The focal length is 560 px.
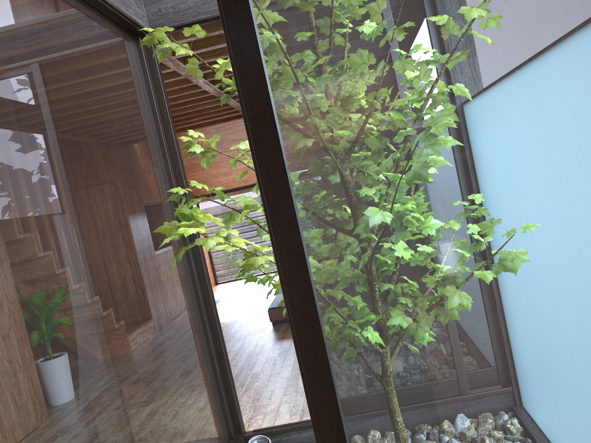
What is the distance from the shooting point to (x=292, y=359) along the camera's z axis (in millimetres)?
4364

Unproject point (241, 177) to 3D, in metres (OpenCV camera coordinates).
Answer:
(-0.23, -0.19, 2.42)

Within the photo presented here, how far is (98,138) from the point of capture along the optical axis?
225 cm

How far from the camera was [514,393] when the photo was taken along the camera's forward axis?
3.03 ft

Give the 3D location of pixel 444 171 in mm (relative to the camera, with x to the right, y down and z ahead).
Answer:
(245, -81, 908)

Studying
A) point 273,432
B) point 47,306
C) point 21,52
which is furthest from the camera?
point 273,432

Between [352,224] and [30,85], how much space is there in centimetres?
139

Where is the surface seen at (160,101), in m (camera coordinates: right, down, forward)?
(-0.73, -0.65, 3.02)

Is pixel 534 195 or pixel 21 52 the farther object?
pixel 21 52

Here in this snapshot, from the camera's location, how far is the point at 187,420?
2546 mm

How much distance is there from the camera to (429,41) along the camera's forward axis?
895 mm

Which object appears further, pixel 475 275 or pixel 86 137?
pixel 86 137

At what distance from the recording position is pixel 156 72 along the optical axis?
3012 millimetres

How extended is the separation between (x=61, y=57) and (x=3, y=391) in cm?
125

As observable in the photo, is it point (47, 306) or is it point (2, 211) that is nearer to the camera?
point (2, 211)

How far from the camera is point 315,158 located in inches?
36.5

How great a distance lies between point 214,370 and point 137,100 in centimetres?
148

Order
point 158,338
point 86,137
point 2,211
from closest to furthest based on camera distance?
point 2,211
point 86,137
point 158,338

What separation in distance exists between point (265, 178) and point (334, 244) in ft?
0.52

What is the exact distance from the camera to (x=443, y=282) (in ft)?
3.02

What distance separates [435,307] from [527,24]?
0.48 m

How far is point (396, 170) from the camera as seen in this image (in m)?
0.92

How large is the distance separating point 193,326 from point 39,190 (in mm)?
1344
